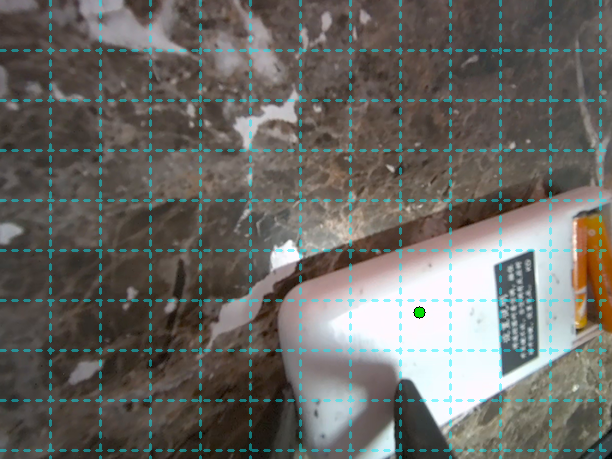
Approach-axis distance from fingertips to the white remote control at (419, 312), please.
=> Depth-wise, along the approach, the white remote control at (419, 312) lies in front of the fingers by 1.1cm.
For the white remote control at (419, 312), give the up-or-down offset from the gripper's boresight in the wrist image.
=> Looking through the wrist camera, the vertical separation between the gripper's forward line and the white remote control at (419, 312) is 2.0cm up.
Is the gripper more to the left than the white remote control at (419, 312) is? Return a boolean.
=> true
